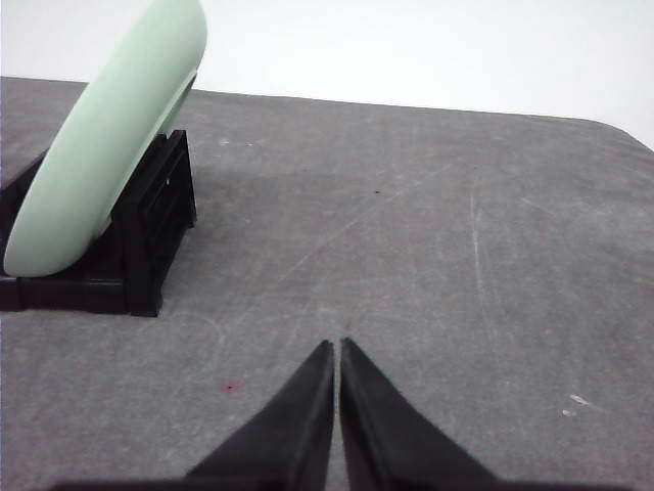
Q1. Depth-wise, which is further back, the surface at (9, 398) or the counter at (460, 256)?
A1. The counter at (460, 256)

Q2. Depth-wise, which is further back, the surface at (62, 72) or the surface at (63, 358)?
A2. The surface at (62, 72)

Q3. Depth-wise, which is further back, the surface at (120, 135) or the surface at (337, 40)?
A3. The surface at (337, 40)

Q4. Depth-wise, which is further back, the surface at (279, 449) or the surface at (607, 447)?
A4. The surface at (607, 447)

